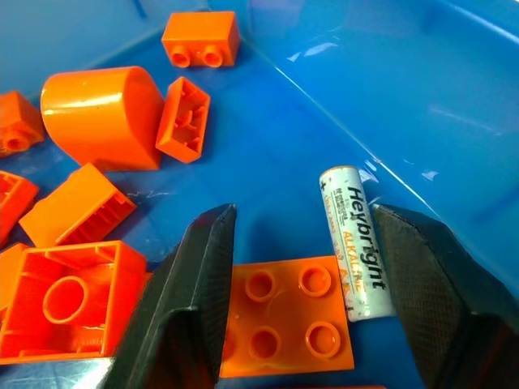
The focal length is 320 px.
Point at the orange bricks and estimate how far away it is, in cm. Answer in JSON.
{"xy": [284, 317], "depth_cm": 9.1}
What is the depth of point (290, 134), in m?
0.132
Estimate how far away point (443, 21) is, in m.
0.081
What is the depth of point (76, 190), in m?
0.112
